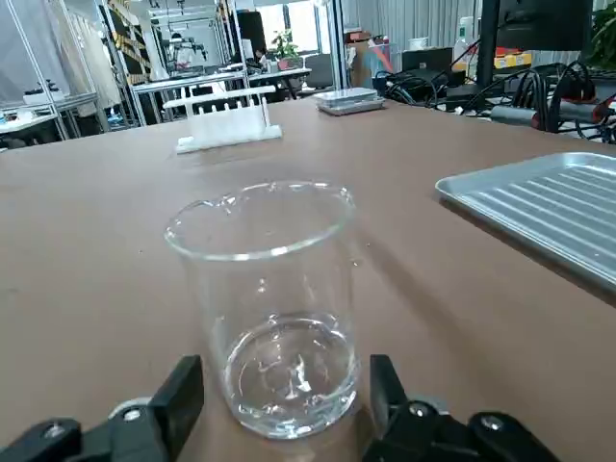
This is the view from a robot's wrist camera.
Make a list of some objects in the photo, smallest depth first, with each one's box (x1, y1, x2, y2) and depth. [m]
clear glass beaker: [165, 182, 359, 439]; 0.166 m
silver metal tray: [436, 153, 616, 291]; 0.329 m
black computer monitor: [476, 0, 593, 87]; 0.826 m

